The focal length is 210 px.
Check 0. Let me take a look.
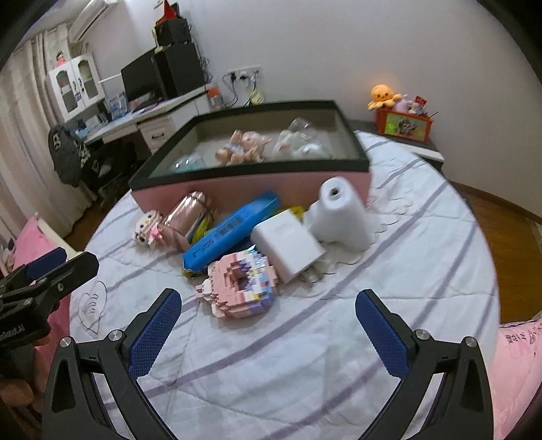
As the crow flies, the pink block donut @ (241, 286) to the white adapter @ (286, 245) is 4.7 cm.
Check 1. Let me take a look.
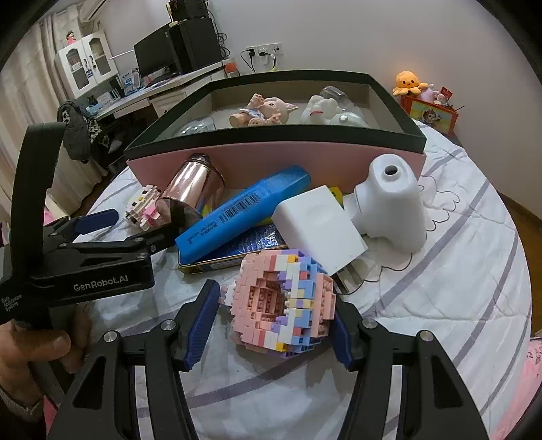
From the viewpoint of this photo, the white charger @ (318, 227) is 11.4 cm away.
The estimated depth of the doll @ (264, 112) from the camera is 20.6 cm.
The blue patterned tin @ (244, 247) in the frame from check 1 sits 13.4 cm from the camera.
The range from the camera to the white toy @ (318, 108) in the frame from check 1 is 16.3 cm.
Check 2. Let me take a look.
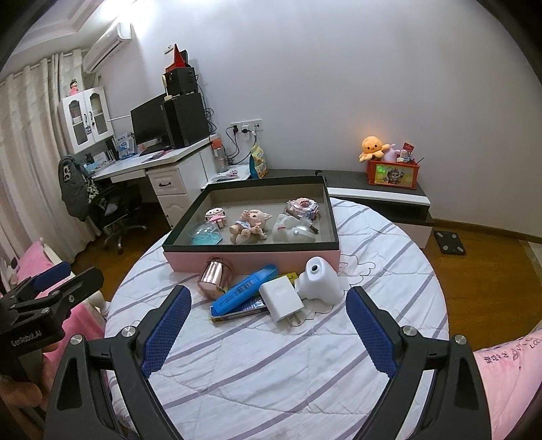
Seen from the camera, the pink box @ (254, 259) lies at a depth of 30.0 cm.
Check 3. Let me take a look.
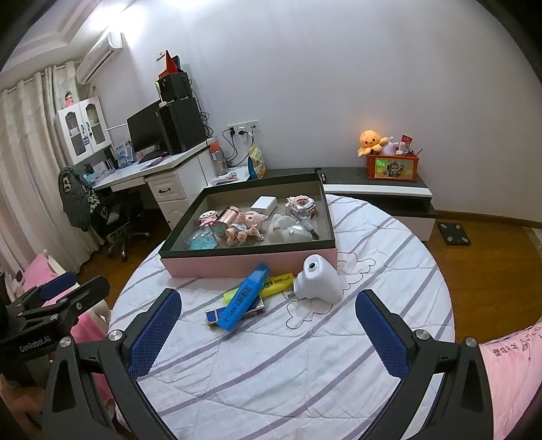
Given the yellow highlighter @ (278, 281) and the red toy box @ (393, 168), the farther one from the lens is the red toy box.
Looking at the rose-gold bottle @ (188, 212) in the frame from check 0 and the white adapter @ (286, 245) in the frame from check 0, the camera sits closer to the white adapter.
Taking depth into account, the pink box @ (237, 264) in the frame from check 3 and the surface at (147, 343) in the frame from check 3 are 23.3 cm apart.
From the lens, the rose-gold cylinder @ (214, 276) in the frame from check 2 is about 28.0 cm away.
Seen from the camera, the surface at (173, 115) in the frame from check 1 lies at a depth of 23.8 cm.
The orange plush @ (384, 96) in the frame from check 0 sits 82.2 cm from the camera.
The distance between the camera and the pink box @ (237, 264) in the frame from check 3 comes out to 30.1 cm.
